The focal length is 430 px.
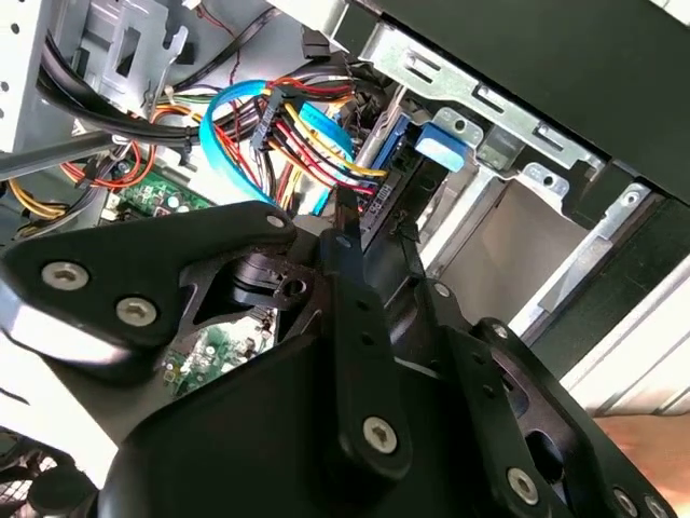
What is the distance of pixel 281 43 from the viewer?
0.907 ft

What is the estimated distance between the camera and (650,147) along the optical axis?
0.408ft

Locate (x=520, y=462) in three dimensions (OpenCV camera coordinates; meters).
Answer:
(0.030, 0.035, 0.072)

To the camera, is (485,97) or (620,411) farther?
(620,411)

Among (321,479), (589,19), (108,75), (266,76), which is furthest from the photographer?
(266,76)

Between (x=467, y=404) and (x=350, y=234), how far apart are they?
0.06 m

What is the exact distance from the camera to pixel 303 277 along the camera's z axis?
0.360ft

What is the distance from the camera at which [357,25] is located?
0.12 metres

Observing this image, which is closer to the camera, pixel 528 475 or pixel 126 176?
pixel 528 475

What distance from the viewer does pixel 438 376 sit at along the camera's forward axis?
0.305ft

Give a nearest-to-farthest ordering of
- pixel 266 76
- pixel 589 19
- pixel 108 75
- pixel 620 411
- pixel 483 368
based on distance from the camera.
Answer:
1. pixel 483 368
2. pixel 589 19
3. pixel 108 75
4. pixel 266 76
5. pixel 620 411

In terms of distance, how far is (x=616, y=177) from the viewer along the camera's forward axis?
133mm

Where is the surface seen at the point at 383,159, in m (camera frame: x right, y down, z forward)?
(0.015, -0.037, 0.160)

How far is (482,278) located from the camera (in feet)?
0.84

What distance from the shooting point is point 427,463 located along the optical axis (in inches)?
2.80

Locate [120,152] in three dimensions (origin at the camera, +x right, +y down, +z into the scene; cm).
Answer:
(-15.2, -7.1, 28.9)

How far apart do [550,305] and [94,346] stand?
0.471 feet

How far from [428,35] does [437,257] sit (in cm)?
22.5

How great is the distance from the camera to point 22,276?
0.207 ft

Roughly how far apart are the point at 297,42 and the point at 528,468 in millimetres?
276

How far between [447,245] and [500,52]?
0.21 m

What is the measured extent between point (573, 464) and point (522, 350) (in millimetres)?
33

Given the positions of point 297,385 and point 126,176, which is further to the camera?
point 126,176
